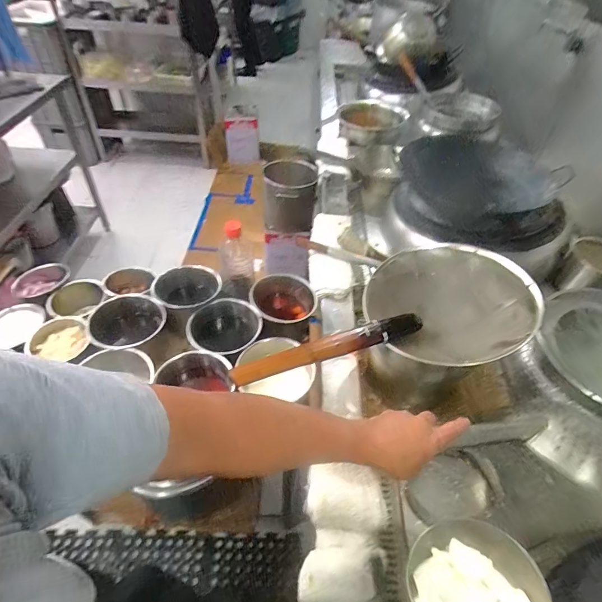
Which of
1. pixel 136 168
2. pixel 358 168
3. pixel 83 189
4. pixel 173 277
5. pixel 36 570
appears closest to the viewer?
pixel 36 570

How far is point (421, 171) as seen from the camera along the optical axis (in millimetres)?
1176

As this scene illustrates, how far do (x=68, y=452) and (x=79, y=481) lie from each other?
0.024m

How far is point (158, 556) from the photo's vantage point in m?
1.177

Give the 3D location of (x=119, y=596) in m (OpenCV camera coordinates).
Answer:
(-0.518, 0.843, 1.106)

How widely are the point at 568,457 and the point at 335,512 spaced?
0.339m

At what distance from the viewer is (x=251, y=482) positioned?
3.900 feet

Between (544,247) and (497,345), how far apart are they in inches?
21.79

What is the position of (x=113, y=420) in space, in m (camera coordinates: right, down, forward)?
(-0.139, 0.089, 0.287)

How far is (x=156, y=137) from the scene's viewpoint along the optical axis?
2.603 metres

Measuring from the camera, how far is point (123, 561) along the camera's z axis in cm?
116.2

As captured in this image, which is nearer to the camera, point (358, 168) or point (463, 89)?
point (358, 168)

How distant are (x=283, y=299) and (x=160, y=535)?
2.861 feet

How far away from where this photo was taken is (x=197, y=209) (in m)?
2.260

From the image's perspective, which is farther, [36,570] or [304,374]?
[304,374]

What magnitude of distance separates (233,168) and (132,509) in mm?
2167

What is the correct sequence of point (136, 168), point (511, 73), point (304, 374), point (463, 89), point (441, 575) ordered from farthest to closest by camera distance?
1. point (136, 168)
2. point (463, 89)
3. point (511, 73)
4. point (304, 374)
5. point (441, 575)

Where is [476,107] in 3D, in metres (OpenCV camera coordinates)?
(0.704, -0.776, 1.558)

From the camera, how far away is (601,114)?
1322 millimetres

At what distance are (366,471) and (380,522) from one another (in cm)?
8.1

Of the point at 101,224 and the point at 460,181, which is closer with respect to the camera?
the point at 460,181

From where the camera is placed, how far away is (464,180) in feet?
3.704

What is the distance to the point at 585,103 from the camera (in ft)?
4.365
